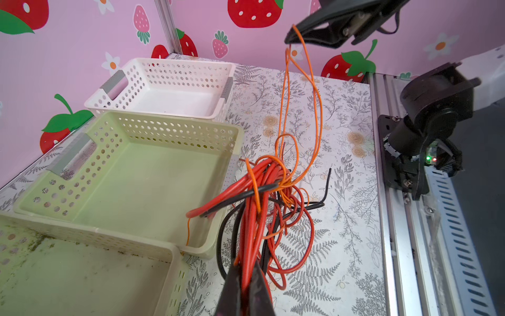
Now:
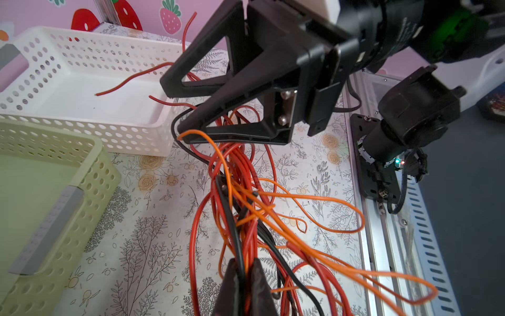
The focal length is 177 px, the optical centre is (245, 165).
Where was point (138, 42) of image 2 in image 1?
[198, 64]
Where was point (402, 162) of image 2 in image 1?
[434, 159]
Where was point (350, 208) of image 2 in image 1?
[372, 195]
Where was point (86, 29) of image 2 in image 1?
[159, 59]
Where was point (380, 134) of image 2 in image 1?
[405, 129]
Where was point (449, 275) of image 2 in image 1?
[481, 263]
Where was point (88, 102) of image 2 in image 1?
[162, 106]
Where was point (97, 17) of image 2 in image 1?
[167, 50]
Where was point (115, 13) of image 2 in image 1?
[180, 46]
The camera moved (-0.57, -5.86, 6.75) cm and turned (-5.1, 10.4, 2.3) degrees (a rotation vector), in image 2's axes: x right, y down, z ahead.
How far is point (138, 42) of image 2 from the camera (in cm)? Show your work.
In image 1: (198, 64)
Lens distortion: small, but non-square pixels can throw off triangulation
Depth by eye: about 35.0 cm
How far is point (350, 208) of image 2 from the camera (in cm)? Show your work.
In image 1: (372, 195)
Lens distortion: small
Without the rotation = (372, 195) rotated by (5.1, -10.4, -2.3) degrees = (328, 173)
Parallax in y = 173 - 208 = -35 px
Pixels from centre = 173 - 165 = 8 px
Depth = (focal length * move down - pixels from centre * move ahead) / parallax = (177 * (-5.86) - 8 * 6.75) / (-35) = (-1037.22 - 54) / (-35) = -1091.22 / (-35) = 31.2 cm
